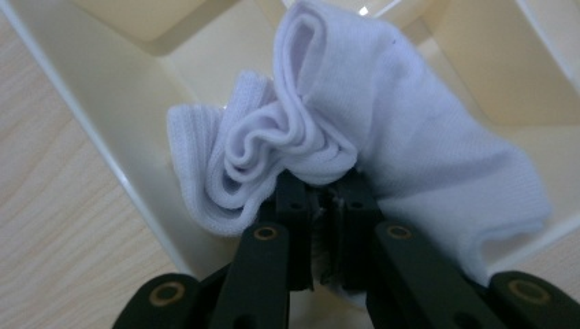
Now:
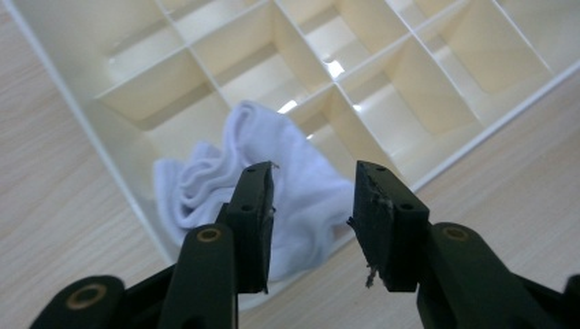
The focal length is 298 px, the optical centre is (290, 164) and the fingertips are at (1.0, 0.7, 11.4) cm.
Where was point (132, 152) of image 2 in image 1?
[141, 93]
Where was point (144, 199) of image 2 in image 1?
[156, 169]
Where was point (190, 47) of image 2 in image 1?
out of view
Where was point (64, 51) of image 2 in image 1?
out of view
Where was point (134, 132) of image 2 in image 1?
[143, 59]
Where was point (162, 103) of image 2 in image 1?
[181, 13]
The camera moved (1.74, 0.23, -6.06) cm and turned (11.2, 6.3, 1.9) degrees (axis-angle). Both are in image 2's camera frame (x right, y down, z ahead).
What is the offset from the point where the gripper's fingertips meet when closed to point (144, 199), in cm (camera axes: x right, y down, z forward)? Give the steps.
In image 1: (156, 169)
Lens distortion: small
With the camera's turn undone = (156, 169) rotated by (-11.2, -6.3, -1.9) degrees = (112, 236)
Shift in y = 236 - 199 = 37 px
Pixels from centre = 236 - 164 = 72 px
Depth = (focal length * move down - pixels from centre * move ahead) / shift = (298 * 0.23 - 72 * (-6.06)) / 37 = (68.54 - (-436.32)) / 37 = 504.86 / 37 = 13.6 cm
Right of the camera = (x - centre x) * depth / focal length = (144 - 290) * 13.6 / 298 = -6.7 cm
Down from the camera = (y - centre y) * depth / focal length = (199 - 164) * 13.6 / 298 = 1.6 cm
From the fingertips = (right, down, depth) - fingertips = (-6.7, 1.6, 13.6) - (1.0, 0.7, 11.4) = (-7.7, 0.9, 2.2) cm
Between the fingers? no
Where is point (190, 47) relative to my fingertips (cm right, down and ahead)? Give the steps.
In image 1: out of view, so can't triangulate
Depth ~ 16.8 cm
Right of the camera = (x - centre x) * depth / focal length = (190 - 290) * 16.8 / 298 = -5.6 cm
Down from the camera = (y - centre y) * depth / focal length = (47 - 164) * 16.8 / 298 = -6.6 cm
From the fingertips = (right, down, depth) - fingertips = (-5.6, -6.6, 16.8) - (1.0, 0.7, 11.4) = (-6.6, -7.3, 5.4) cm
Between the fingers? no
